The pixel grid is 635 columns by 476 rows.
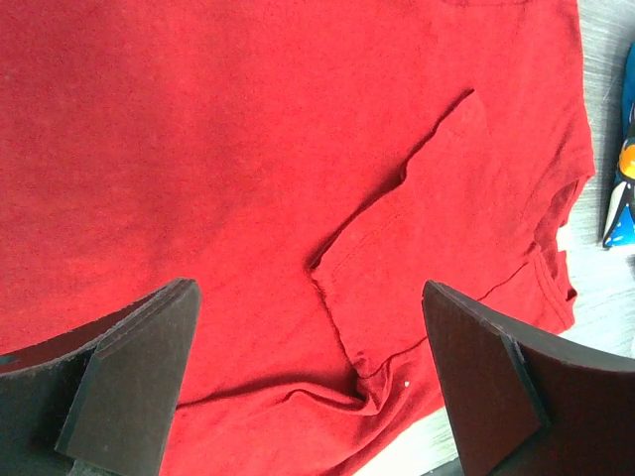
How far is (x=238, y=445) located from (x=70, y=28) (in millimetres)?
254

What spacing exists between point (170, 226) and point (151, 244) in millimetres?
13

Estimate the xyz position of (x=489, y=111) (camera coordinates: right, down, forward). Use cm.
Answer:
(13.4, -10.1, 30.4)

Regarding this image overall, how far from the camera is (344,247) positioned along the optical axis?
262 mm

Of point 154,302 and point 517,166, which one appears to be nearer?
point 154,302

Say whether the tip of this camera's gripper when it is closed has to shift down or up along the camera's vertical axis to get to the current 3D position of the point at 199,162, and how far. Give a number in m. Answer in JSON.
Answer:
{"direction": "up", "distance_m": 0.059}

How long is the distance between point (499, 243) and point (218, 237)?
10.16 inches

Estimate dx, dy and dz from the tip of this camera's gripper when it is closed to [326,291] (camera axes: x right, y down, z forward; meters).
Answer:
(0.009, 0.016, 0.114)

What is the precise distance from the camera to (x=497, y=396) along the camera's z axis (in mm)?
89

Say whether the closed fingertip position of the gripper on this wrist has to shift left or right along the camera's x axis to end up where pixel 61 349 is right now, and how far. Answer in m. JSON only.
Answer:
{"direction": "left", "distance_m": 0.050}

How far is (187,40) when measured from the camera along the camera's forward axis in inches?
7.36

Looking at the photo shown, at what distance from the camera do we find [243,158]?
0.703 feet

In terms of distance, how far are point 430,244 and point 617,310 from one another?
39.7 cm

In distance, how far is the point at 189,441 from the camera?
240 mm

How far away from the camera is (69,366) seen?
71 millimetres

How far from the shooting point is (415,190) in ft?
0.916

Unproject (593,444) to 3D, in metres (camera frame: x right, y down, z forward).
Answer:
(0.044, 0.033, 0.062)

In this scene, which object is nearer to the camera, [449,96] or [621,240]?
[449,96]

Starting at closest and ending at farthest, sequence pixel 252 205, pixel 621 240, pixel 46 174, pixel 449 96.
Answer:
pixel 46 174
pixel 252 205
pixel 449 96
pixel 621 240

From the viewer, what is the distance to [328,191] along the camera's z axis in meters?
0.247

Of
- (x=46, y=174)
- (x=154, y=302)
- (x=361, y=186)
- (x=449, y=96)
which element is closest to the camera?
(x=154, y=302)

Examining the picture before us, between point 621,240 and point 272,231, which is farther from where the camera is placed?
point 621,240

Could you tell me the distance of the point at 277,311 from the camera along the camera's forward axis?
25.0 centimetres

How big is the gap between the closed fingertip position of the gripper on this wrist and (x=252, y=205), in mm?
90

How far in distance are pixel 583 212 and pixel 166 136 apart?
1.396ft

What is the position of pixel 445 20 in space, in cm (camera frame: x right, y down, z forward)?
(8.6, -14.9, 26.1)

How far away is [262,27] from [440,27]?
0.128 meters
